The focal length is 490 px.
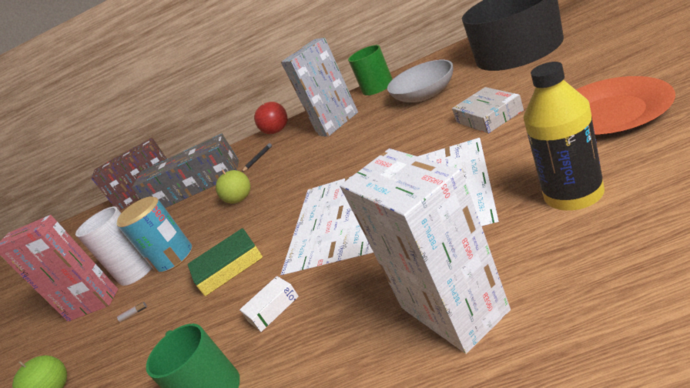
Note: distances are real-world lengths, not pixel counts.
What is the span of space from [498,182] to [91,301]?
659 mm

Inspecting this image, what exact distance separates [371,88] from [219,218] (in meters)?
0.438

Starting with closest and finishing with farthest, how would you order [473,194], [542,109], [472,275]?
1. [472,275]
2. [542,109]
3. [473,194]

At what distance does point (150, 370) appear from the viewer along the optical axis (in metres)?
0.503

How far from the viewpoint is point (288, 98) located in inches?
53.56

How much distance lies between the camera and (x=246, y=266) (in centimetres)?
71.9

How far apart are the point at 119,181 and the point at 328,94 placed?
534 millimetres

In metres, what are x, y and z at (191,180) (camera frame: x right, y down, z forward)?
(-0.320, -0.028, 1.022)

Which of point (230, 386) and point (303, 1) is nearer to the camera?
point (230, 386)

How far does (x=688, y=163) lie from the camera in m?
0.530

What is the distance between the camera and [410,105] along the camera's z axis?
0.952 meters

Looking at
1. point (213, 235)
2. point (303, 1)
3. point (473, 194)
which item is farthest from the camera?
point (303, 1)

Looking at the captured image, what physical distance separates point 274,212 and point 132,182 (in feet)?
1.595

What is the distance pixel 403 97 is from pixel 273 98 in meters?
0.539

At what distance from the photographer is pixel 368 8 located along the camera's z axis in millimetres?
1264

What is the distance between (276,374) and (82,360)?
354 mm

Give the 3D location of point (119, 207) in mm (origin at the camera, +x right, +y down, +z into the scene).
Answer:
(-528, 32, 1148)

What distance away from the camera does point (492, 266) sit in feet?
1.442

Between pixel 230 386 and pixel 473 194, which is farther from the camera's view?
pixel 473 194

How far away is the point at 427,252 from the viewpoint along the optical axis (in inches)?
15.44

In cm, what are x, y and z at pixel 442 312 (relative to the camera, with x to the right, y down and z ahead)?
(8.6, 10.6, 43.5)

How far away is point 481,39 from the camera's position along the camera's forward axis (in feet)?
2.947
